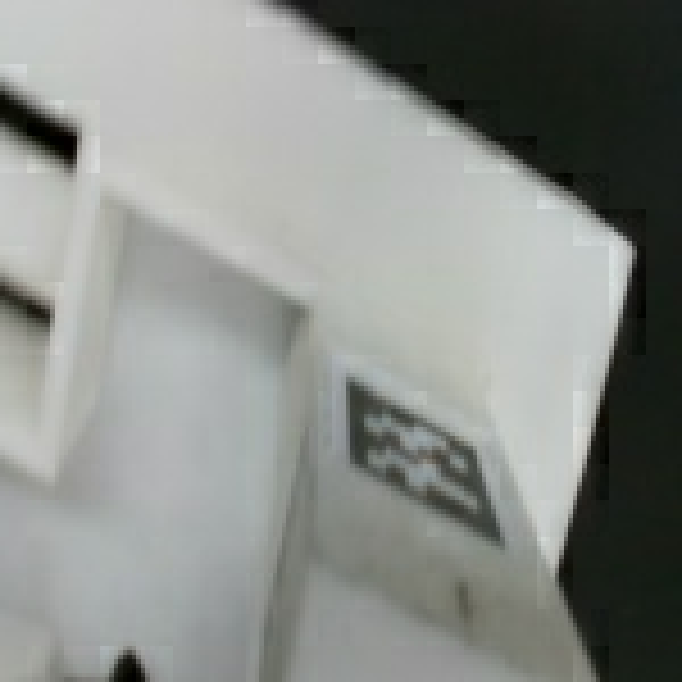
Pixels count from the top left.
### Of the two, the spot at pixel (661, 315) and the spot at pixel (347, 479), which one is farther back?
the spot at pixel (661, 315)

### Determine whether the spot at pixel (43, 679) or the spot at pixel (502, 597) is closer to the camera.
the spot at pixel (502, 597)

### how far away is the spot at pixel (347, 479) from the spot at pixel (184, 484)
about 0.084 meters

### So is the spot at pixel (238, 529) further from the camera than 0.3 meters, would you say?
no

